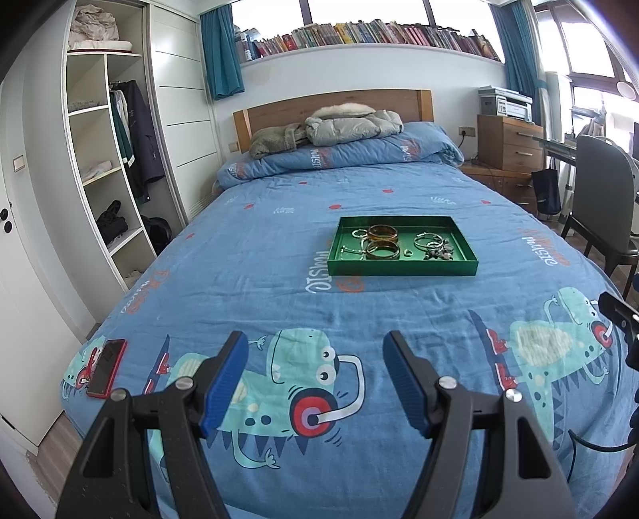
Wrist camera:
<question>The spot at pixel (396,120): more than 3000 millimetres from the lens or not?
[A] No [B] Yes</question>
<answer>A</answer>
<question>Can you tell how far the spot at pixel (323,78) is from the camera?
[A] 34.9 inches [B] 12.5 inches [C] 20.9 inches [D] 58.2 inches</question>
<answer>D</answer>
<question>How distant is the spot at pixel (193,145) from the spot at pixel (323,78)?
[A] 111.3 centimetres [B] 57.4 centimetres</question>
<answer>A</answer>
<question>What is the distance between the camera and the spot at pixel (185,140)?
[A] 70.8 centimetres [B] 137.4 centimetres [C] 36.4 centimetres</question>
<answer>B</answer>
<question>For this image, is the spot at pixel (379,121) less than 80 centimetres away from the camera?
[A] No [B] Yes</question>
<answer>A</answer>
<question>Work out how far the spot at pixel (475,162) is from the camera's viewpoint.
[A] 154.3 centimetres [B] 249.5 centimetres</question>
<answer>A</answer>
